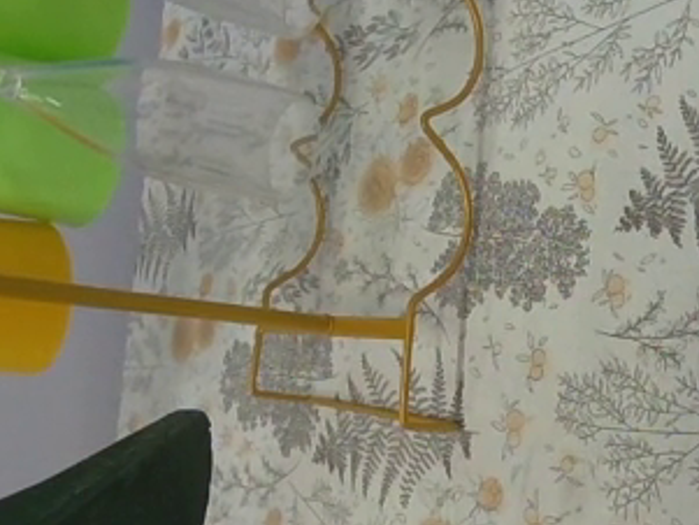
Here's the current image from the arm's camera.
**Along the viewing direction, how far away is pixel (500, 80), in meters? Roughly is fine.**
0.53m

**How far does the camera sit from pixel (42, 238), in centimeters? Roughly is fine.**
48cm

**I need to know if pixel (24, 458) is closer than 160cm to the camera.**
Yes

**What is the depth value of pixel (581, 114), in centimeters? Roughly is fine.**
47cm

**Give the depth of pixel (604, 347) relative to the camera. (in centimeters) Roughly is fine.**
44cm

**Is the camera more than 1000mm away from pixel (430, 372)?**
No

